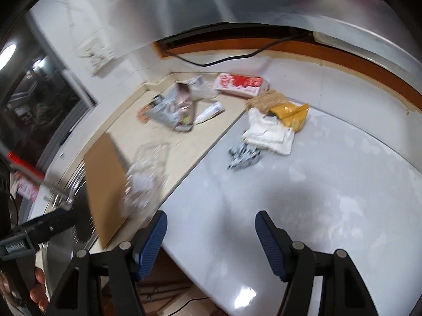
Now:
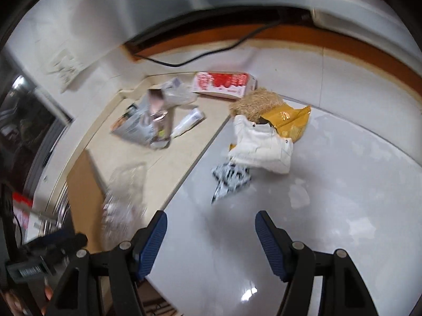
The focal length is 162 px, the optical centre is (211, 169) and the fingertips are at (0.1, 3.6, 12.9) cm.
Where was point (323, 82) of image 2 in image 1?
[322, 88]
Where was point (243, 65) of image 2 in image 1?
[259, 70]
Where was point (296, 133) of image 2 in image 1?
[296, 124]
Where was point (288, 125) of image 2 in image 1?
[290, 117]
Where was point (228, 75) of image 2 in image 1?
[246, 78]
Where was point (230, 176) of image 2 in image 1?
[243, 152]
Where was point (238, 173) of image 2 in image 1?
[250, 150]
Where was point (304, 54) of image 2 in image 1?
[307, 65]
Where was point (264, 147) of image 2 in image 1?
[271, 130]
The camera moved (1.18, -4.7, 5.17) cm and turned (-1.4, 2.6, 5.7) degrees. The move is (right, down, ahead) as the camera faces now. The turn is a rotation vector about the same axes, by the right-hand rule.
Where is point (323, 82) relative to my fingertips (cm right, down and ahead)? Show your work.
In image 1: (322, 88)
Lens distortion: too large to triangulate
Depth ≈ 17.6 cm
Right of the camera ≈ 17.2 cm
Down from the camera ≈ -13.3 cm
Offset = (right, down, depth) − fingertips = (17.2, -13.3, 17.6) − (0.1, 3.6, 12.9) = (17.1, -16.9, 4.7) cm
Is that point where the fingertips would close? no
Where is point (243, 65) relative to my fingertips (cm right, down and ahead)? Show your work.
In image 1: (259, 70)
Lens distortion: too large to triangulate
Depth ≈ 25.0 cm
Right of the camera ≈ 6.0 cm
Down from the camera ≈ -19.3 cm
Offset = (right, down, depth) − fingertips = (6.0, -19.3, 25.0) − (0.1, 3.6, 12.9) = (5.9, -22.9, 12.1) cm
Is that point where the fingertips would close? no
